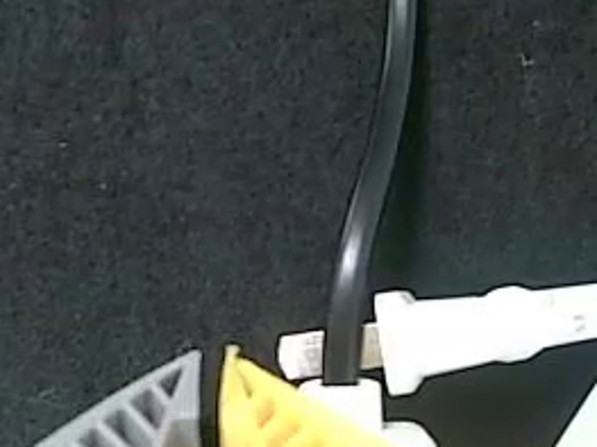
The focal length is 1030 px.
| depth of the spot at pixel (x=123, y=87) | 16.3 cm |
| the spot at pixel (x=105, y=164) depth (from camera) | 16.2 cm |
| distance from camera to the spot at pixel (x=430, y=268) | 16.1 cm |
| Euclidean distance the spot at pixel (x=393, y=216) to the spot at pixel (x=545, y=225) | 2.4 cm |
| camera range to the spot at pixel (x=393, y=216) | 16.2 cm |
